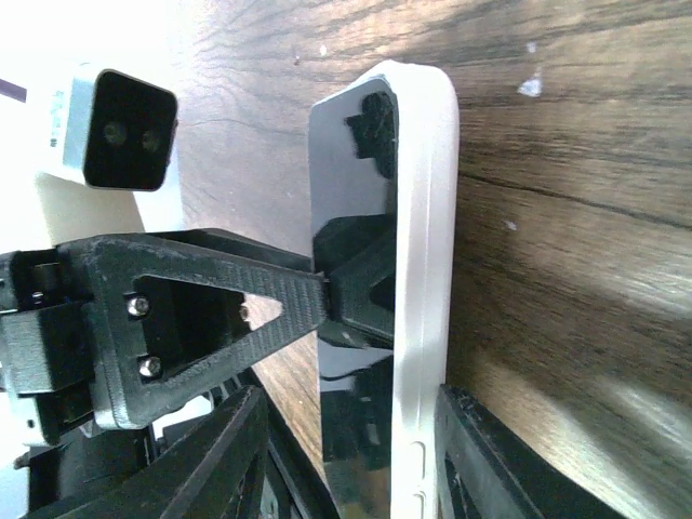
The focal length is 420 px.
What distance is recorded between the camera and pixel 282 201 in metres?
0.225

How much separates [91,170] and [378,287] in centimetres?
11.5

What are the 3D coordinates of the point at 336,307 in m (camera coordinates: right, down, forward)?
(-0.002, 0.015, 0.135)

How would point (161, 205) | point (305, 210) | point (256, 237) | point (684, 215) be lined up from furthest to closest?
point (161, 205), point (256, 237), point (305, 210), point (684, 215)

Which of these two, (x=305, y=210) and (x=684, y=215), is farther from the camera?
(x=305, y=210)

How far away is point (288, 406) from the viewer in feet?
0.875

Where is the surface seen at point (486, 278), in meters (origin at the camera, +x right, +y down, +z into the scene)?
(0.036, 0.005, 0.108)

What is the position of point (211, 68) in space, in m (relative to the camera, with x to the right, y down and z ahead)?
(-0.100, -0.144, 0.316)

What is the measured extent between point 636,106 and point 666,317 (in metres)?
0.037

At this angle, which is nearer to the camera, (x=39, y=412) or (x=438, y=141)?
(x=438, y=141)

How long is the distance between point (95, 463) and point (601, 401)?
1.078ft

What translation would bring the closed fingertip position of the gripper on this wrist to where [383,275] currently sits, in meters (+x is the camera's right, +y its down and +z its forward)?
(0.009, -0.030, 0.015)

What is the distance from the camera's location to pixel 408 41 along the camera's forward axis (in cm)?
12.1

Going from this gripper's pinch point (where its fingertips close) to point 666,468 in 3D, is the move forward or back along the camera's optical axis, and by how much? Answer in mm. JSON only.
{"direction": "back", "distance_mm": 19}

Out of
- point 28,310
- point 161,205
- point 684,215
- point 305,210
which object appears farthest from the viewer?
point 161,205

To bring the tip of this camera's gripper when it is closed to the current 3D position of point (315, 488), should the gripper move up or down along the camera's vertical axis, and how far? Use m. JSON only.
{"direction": "down", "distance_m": 0.101}

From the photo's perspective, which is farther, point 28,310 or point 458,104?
point 28,310

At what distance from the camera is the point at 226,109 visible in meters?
0.294

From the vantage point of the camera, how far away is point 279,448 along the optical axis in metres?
0.280

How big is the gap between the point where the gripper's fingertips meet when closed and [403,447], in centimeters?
2.2

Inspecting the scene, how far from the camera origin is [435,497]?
111 millimetres

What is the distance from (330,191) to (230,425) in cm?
8.4

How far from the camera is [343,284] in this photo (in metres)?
0.132

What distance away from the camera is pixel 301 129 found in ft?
0.627

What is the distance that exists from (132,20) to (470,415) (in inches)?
22.98

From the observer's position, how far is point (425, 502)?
0.364 feet

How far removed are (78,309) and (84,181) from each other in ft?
0.153
